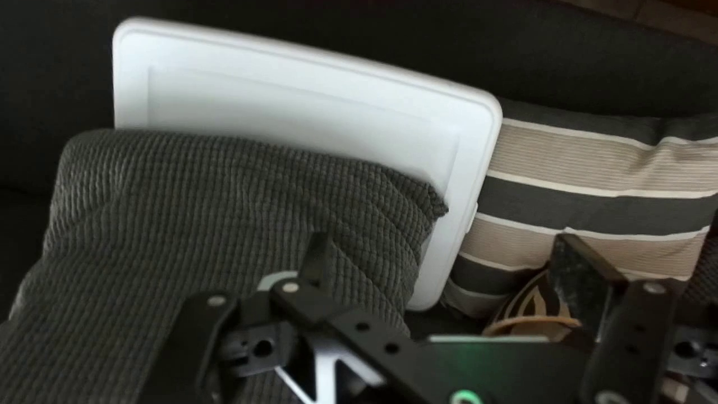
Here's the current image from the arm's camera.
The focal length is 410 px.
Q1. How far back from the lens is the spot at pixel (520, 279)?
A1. Along the camera's viewing axis, the spot at pixel (520, 279) is 73.9 cm out.

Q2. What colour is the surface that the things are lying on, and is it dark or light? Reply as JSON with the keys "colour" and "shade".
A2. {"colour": "black", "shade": "dark"}

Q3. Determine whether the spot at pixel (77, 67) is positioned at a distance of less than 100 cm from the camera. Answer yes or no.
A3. yes

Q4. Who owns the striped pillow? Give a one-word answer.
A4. Unknown

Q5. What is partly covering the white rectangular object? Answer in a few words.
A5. A dark grey ribbed cushion

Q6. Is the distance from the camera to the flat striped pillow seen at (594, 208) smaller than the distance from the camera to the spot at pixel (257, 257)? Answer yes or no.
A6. no

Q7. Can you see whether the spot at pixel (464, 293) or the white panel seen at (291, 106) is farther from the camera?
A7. Of the spot at pixel (464, 293) and the white panel seen at (291, 106), the one farther from the camera is the spot at pixel (464, 293).

